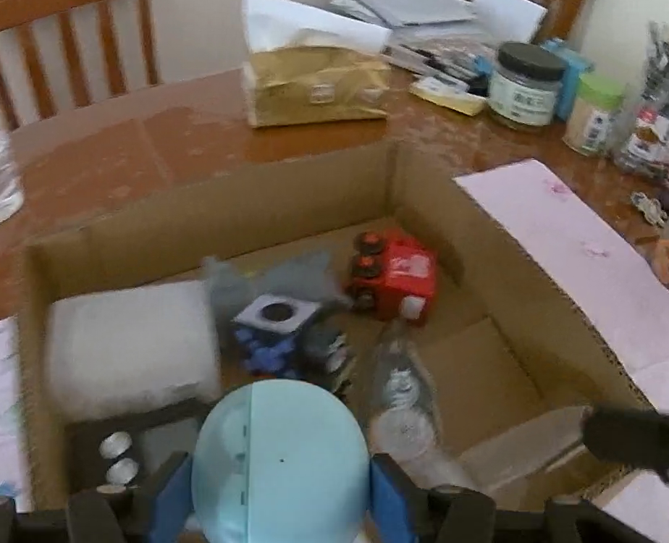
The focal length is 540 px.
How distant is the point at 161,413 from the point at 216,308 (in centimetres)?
6.1

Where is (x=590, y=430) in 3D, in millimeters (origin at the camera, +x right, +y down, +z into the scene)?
(73, 42, 135)

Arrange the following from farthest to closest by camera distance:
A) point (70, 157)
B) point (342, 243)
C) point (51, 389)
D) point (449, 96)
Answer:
point (449, 96) > point (70, 157) > point (342, 243) > point (51, 389)

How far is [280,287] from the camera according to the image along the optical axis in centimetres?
26.9

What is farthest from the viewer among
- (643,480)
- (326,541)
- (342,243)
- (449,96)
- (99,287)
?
(449,96)

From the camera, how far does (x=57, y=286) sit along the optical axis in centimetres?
28.8

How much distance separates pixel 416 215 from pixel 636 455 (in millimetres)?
251

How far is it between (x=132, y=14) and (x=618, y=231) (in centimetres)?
102.1

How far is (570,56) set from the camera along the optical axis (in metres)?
0.517

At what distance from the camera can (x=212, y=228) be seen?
1.062 feet

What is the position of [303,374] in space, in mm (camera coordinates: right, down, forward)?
(-14, 46, 237)

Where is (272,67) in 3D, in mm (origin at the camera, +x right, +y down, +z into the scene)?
(-53, -188, 469)

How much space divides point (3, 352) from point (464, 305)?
0.288 metres

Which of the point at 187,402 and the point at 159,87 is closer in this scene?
the point at 187,402

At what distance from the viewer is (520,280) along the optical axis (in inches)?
10.73

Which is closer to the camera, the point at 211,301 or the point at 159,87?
the point at 211,301

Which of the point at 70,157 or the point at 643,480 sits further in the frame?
the point at 70,157

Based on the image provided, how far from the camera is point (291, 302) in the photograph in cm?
25.0

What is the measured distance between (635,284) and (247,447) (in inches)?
13.73

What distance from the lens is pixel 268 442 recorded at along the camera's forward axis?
13.4 cm

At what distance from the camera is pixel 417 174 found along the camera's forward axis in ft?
1.122

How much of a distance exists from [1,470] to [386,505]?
22.9cm

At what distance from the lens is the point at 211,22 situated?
1.155 metres
